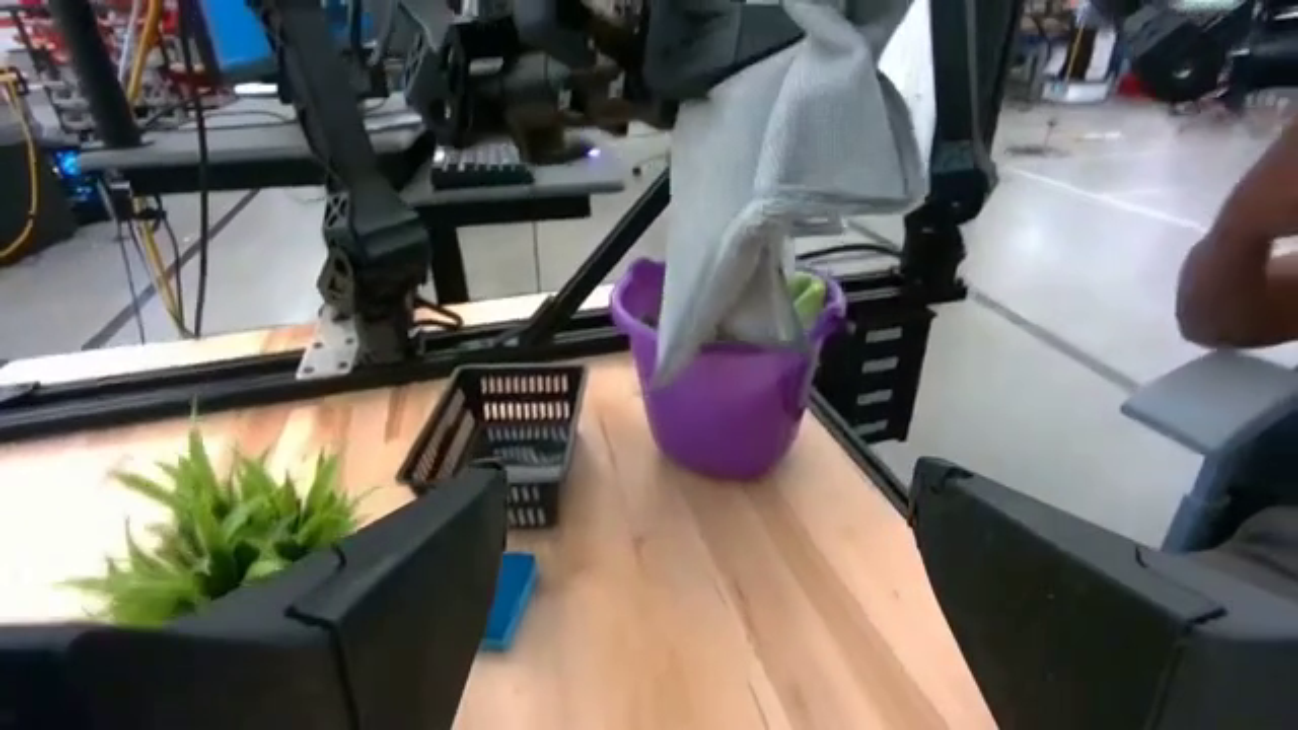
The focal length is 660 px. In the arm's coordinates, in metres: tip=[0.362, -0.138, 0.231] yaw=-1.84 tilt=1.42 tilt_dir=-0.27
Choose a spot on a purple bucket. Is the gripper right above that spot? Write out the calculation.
Purple bucket: pixel (725, 396)
Spot straight below the gripper: below the picture
Gap right in the picture ≈ 0.033 m
Gap up in the picture ≈ 0.298 m
Picture right, in the arm's axes = (cos(yaw), sin(yaw)) = (cos(-1.84), sin(-1.84)) = (-0.266, -0.964)
Picture up, in the arm's axes = (-sin(yaw), cos(yaw)) = (0.964, -0.266)
Move = gap right · picture right + gap up · picture up = 0.033 · (-0.266, -0.964) + 0.298 · (0.964, -0.266) = (0.278, -0.111) m
Goal = tip + move = (0.362, -0.138) + (0.278, -0.111) = (0.640, -0.249) m
Length of the move = √(0.278² + (-0.111)²) = 0.299 m
Lined up (within 0.02 m)? 0.299 ≥ 0.02, so no
